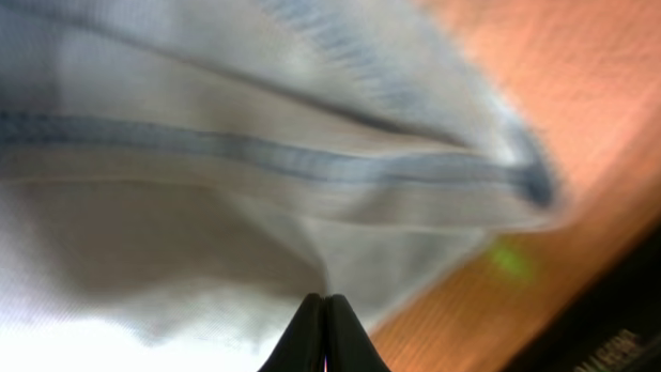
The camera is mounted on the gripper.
How far is the surface at 211,284 to the surface at 348,273 in centimetres? No need to be exact. Write numbers in words.
Four centimetres
How far is the surface at 346,165 to the surface at 294,110 in centimetres? No need to be exact. Write numbers in words.
Two centimetres
How far is the surface at 394,14 to the surface at 566,26 in centimetres? No need to be exact. Write numbers in words.
Four centimetres
Find the depth of the surface at 589,106. I need it in centimetres. No need to be exact. Write numbers in words.
Ten centimetres
